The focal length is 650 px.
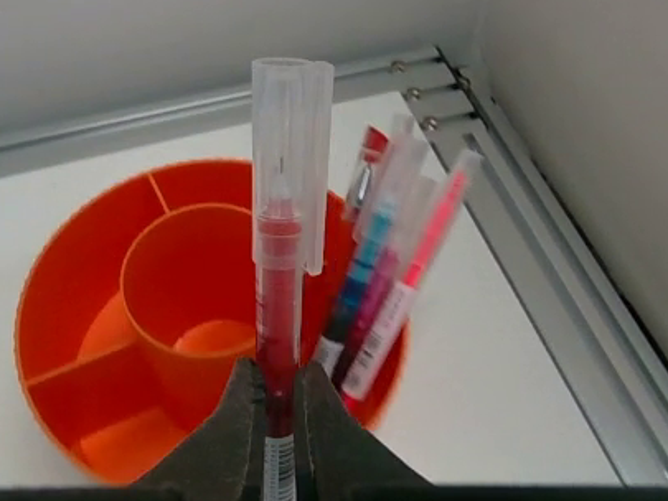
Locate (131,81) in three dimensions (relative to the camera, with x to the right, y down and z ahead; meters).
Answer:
(-0.138, -0.115, 0.437)

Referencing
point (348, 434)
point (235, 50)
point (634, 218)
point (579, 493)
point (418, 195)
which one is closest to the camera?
point (579, 493)

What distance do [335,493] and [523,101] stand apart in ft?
1.482

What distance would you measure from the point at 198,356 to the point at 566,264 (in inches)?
10.73

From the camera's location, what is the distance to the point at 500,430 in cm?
32.3

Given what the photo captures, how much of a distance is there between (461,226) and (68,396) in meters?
0.245

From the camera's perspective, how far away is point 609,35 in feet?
1.279

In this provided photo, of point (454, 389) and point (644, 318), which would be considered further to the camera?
point (644, 318)

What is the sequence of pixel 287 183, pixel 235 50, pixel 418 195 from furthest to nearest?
pixel 235 50 → pixel 418 195 → pixel 287 183

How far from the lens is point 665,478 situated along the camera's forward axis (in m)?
0.327

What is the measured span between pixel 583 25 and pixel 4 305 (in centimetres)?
37.5

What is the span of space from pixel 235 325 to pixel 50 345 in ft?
0.280

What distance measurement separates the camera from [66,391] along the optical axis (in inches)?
8.92

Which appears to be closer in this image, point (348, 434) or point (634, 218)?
point (348, 434)

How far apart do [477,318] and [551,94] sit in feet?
0.603

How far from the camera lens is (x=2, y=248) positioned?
1.163 feet

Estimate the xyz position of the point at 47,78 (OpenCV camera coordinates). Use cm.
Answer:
(-18.6, -11.2, 41.2)

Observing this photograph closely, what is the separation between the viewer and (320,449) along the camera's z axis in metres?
0.092

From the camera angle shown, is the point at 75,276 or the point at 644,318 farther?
the point at 644,318

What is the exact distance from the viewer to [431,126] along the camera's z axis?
455 mm

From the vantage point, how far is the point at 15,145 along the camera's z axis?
0.421 metres

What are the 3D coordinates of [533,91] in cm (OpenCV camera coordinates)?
(14.0, -11.2, 47.0)

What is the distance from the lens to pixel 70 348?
0.260 m
